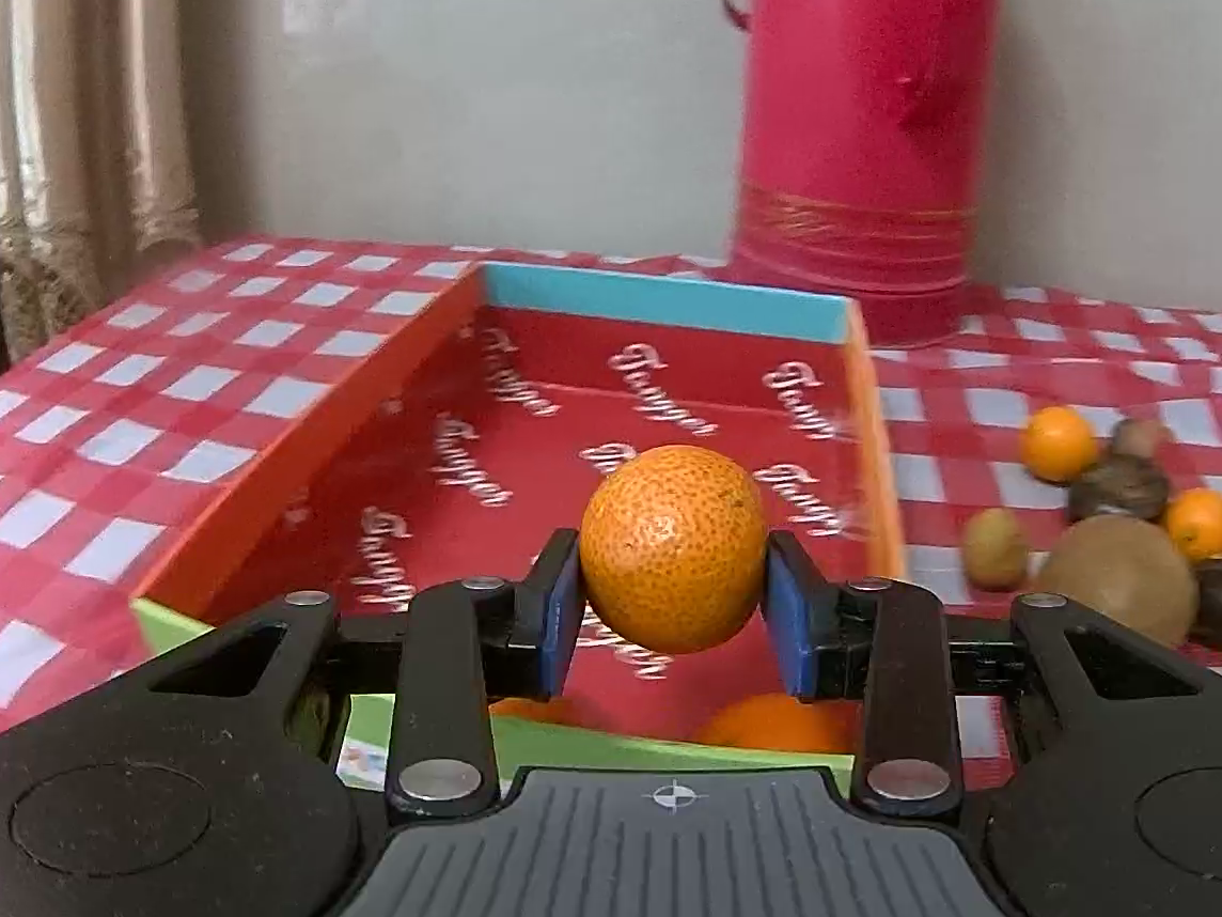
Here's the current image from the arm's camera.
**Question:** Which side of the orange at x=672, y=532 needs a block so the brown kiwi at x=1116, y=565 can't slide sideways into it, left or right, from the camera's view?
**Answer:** right

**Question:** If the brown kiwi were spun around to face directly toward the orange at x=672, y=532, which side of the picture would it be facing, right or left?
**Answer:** left

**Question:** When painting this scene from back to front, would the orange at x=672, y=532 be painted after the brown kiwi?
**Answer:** yes

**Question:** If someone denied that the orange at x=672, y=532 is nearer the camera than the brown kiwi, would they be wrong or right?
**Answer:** wrong

